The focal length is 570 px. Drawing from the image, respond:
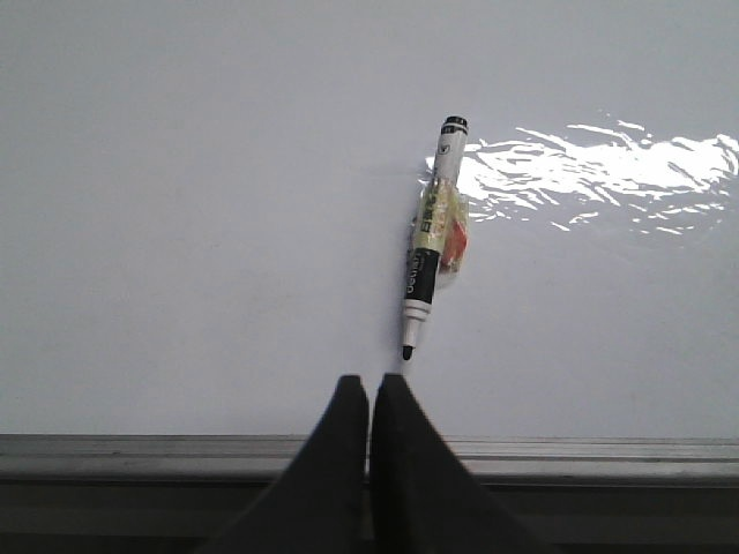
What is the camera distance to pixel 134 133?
350 mm

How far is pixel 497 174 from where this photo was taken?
0.333m

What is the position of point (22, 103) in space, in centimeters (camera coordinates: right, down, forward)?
(-21.8, -9.4, 36.1)

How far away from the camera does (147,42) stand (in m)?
0.376

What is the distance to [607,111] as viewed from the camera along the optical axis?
347mm

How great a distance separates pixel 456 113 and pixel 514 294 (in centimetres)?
11.9

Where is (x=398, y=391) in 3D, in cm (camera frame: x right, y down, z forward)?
(0.5, 2.5, 10.3)

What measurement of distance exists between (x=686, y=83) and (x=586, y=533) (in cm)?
26.6

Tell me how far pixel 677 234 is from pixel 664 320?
0.051m

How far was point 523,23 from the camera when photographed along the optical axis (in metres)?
0.372

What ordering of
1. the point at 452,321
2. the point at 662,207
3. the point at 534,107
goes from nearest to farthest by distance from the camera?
the point at 452,321 < the point at 662,207 < the point at 534,107

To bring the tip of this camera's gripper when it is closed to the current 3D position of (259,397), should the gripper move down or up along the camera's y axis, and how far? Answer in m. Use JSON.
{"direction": "down", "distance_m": 0.040}

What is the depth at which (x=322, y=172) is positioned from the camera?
13.25 inches

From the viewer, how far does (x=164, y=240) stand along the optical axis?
12.72 inches

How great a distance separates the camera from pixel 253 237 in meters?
0.323

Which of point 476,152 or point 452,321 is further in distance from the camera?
point 476,152

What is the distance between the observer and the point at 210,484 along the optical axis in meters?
0.275

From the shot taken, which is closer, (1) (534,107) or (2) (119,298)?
(2) (119,298)

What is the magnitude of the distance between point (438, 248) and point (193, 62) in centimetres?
20.5

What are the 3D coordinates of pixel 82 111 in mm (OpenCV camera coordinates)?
(-179, -88, 357)

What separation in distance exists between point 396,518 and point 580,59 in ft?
1.160

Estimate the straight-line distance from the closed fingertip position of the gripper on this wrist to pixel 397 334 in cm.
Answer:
18.5

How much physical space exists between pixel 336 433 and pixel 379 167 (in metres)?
0.262

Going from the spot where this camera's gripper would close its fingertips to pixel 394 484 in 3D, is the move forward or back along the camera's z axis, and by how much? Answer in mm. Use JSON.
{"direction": "back", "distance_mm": 40}

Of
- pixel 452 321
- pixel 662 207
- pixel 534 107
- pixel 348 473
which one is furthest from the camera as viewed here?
pixel 534 107

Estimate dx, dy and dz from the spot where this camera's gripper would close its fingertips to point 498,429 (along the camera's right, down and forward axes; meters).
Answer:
(0.063, 0.054, 0.165)

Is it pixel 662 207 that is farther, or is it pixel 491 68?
pixel 491 68
